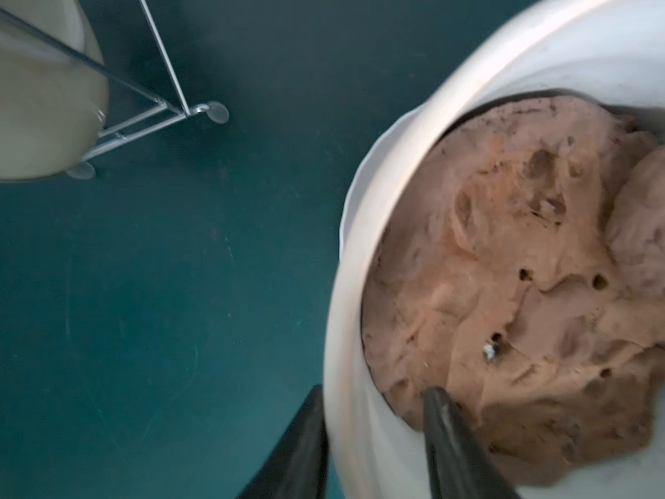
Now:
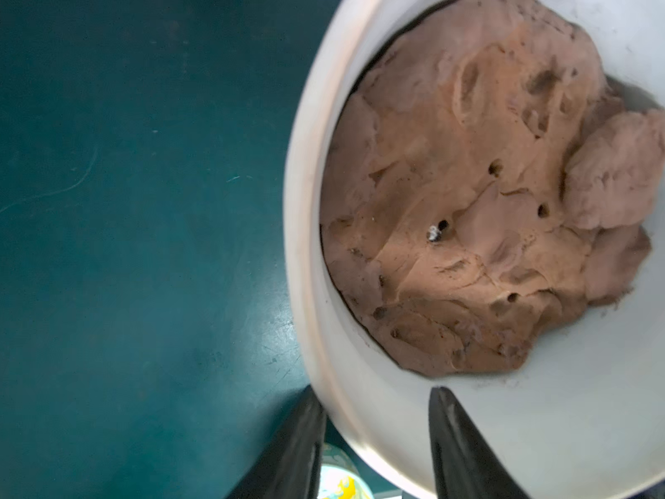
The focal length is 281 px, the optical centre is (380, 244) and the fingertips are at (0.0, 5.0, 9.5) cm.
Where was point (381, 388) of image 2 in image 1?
out of view
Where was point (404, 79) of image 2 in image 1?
[403, 255]
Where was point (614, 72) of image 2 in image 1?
[618, 102]
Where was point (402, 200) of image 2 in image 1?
[445, 344]
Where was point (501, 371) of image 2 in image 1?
[628, 452]
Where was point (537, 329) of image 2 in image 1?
[652, 389]
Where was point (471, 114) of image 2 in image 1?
[479, 236]
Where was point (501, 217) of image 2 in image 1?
[554, 314]
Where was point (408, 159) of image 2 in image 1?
[436, 308]
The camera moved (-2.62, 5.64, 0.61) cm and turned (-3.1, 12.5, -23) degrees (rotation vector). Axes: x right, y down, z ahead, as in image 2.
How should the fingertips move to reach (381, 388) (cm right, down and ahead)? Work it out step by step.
Match in image 1: out of view, so can't triangulate
Depth by eye ≈ 12.3 cm
Right of the camera ≈ 0.0 cm
Down from the camera ≈ 5.9 cm
Offset = (right, down, depth) - fingertips = (0.0, 5.9, 12.3) - (0.0, 5.0, 9.5) = (0.0, 0.9, 2.8) cm
Would closing now pinch that exact spot? no
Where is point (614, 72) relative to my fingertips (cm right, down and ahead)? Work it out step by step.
Match in image 1: (618, 102)
Lens distortion: small
With the camera's turn undone = (618, 102) rotated by (3.1, -12.5, 23) degrees = (564, 187)
Shift in y = 187 - 72 = 115 px
Pixels from centre = 187 - 244 = -57 px
Depth = (focal length × move down - pixels from centre × move ahead) / shift = (281 × 5.64 - (-57) × 0.61) / 115 = (1584.84 - (-34.77)) / 115 = 1619.61 / 115 = 14.1 cm
Right of the camera ≈ 11.8 cm
Down from the camera ≈ -8.2 cm
Offset = (right, down, depth) - fingertips = (11.8, -8.2, 14.1) - (0.0, 5.0, 9.5) = (11.8, -13.2, 4.6) cm
Would closing now pinch that exact spot? no
